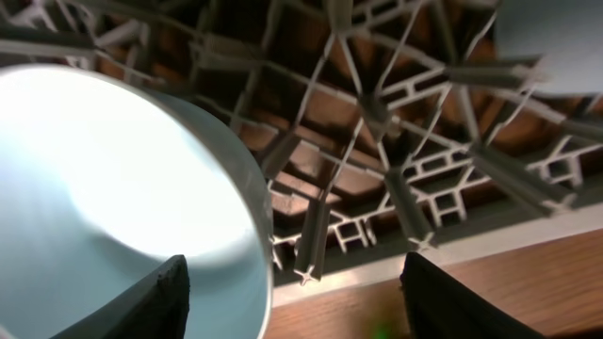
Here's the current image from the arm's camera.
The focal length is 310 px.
sensor-to-spot at [553, 162] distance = 186 mm.
the spot at [312, 22] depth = 190 mm.
lens-to-spot at [448, 137] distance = 198 mm.
the spot at [320, 100] depth (from camera) = 204 mm.
the spot at [553, 162] → the spot at [494, 238] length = 59 mm.
est. distance the spot at [552, 152] to the spot at [312, 22] = 165 mm.
the spot at [271, 65] z distance from camera = 191 mm.
